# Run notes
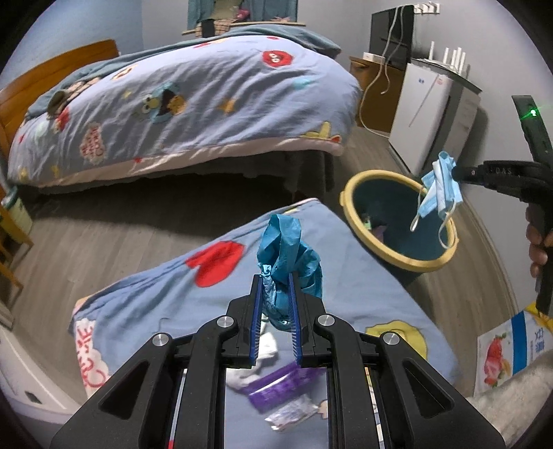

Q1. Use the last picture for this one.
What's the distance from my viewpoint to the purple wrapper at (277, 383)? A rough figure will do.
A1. ~19cm

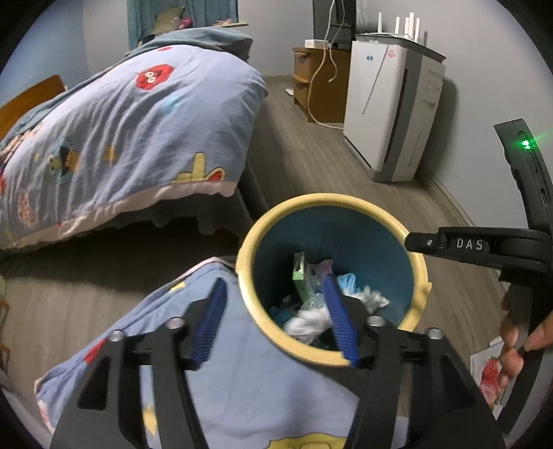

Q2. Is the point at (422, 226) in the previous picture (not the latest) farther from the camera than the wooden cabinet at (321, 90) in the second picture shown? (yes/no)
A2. no

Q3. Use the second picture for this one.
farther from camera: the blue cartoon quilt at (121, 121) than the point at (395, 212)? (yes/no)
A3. no

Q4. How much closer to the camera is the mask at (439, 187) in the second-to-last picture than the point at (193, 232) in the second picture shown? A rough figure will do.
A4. 44cm

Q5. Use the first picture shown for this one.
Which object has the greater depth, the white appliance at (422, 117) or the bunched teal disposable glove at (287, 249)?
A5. the white appliance

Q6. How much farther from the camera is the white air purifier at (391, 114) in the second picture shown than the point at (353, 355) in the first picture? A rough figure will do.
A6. 54cm

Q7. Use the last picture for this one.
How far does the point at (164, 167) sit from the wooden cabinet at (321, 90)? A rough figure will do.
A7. ~116cm

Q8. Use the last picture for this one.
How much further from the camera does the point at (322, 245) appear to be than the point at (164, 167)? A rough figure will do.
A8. ~15cm

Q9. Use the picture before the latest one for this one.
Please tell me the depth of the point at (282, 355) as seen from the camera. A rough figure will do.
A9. ~23cm

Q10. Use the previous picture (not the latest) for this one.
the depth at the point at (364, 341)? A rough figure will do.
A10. ~7cm

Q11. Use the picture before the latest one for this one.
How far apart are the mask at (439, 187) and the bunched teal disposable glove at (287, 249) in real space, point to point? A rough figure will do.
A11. ~22cm

